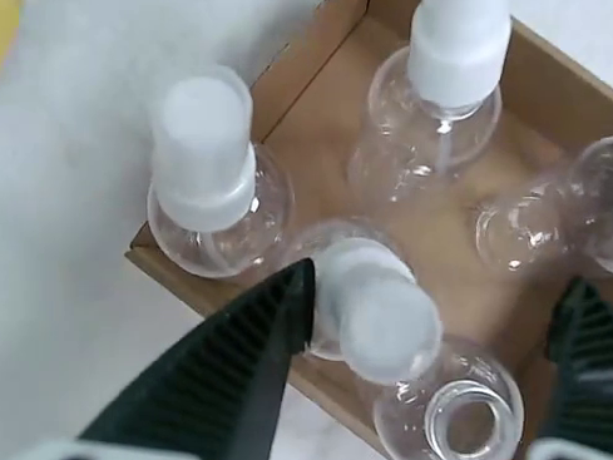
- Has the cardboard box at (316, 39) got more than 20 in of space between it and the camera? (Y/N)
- N
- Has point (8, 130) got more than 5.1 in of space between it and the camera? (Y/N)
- Y
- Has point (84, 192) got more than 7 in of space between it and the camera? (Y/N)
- Y
